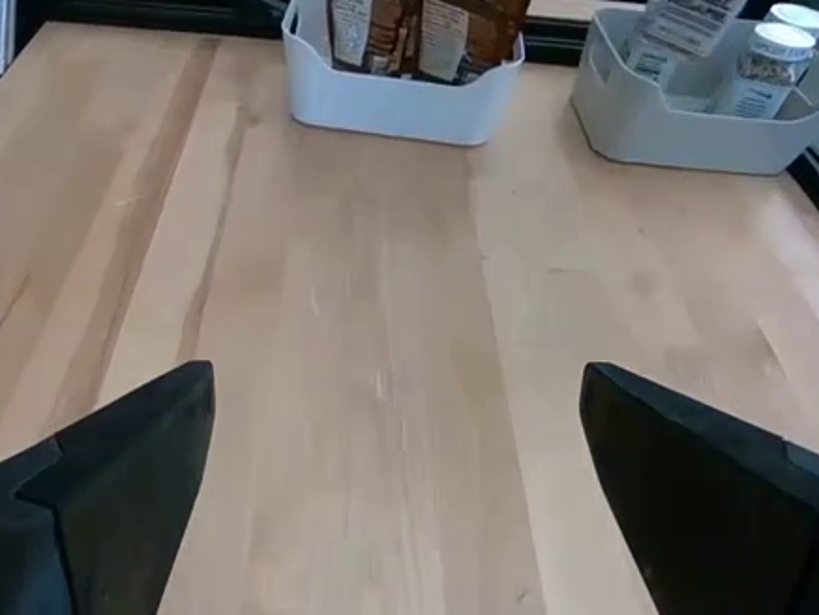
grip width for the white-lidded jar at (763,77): 48 mm.
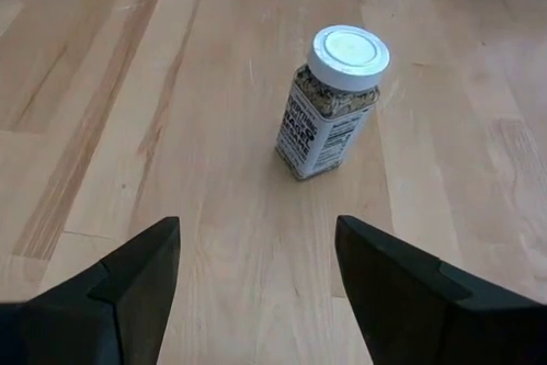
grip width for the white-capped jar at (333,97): 54 mm.
